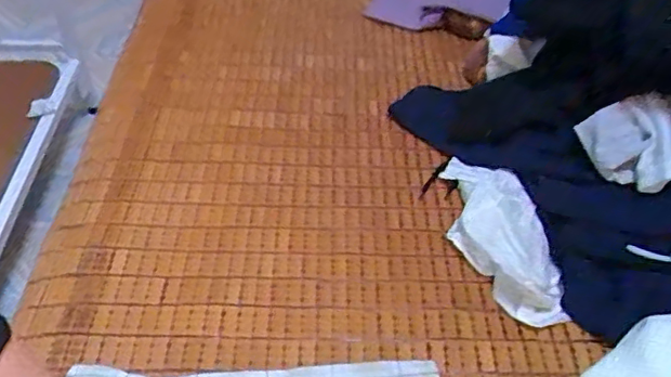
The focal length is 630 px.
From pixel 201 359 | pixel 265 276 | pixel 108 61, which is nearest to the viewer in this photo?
pixel 201 359

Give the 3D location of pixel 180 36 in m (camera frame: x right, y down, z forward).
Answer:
(-0.218, -0.214, 0.889)

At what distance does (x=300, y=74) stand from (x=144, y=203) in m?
0.31

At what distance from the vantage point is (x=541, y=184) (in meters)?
0.67

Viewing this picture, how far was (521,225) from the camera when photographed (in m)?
0.62

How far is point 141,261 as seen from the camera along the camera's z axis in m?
0.60

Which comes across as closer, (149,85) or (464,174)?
(464,174)

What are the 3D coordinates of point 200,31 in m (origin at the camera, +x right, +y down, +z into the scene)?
(-0.195, -0.226, 0.915)

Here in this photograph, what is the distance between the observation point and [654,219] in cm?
60.5

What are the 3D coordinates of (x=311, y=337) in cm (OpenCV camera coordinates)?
(-2.2, 13.2, 55.8)

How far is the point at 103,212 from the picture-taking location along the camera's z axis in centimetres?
65.2

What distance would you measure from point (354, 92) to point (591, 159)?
319 mm

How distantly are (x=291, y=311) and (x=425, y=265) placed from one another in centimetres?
14.3

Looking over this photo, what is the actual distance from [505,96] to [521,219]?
221mm

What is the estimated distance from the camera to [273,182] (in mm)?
705

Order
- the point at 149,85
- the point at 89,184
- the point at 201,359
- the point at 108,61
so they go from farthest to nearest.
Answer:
the point at 108,61
the point at 149,85
the point at 89,184
the point at 201,359

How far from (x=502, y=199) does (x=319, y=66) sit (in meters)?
0.36

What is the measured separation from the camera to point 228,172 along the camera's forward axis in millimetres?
713

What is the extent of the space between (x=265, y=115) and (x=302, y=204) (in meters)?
0.16

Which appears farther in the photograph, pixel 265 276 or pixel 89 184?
pixel 89 184

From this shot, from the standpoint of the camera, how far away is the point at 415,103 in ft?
2.63

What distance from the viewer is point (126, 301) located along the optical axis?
572 mm

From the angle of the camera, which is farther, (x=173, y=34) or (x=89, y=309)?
(x=173, y=34)
